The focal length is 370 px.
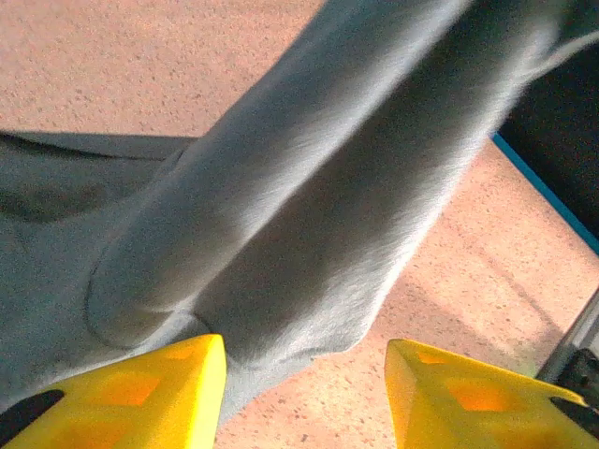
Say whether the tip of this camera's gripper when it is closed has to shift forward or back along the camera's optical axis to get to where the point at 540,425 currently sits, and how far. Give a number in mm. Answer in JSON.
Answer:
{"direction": "back", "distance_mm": 37}

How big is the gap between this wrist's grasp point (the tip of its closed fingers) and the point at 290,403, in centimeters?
19.0

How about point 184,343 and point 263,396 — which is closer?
point 184,343

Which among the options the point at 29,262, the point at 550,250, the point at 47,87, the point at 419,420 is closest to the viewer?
the point at 419,420

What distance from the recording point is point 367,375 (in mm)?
290

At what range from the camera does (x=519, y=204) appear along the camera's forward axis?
489mm

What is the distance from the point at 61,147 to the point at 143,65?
0.136 meters

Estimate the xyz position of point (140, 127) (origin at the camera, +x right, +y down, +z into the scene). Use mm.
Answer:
(-147, -89, 335)

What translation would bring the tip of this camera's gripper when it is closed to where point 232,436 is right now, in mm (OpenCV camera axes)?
(-45, 104, 143)

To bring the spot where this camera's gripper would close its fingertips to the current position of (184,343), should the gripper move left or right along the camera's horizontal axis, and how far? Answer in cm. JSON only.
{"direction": "left", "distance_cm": 2.8}

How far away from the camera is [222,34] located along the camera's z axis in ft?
1.470

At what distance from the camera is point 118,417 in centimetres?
5.8

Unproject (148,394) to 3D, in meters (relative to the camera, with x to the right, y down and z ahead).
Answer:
(-0.029, 0.033, 0.070)

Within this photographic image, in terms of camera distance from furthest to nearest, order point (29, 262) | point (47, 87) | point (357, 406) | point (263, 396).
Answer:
point (47, 87), point (357, 406), point (263, 396), point (29, 262)

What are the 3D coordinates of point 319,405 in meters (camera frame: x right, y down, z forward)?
(0.015, 0.133, 0.265)

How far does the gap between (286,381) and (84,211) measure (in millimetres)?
186

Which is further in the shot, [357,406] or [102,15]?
[102,15]

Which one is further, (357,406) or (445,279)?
(445,279)

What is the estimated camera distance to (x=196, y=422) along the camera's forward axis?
73mm

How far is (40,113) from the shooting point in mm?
306

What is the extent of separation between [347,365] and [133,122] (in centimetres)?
28.6

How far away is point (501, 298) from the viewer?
0.388 m

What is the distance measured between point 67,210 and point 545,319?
46.6 cm

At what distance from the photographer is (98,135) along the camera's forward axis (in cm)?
30.9

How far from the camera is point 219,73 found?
41.0cm

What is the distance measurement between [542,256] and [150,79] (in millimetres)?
498

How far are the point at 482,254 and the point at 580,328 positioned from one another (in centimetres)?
13.8
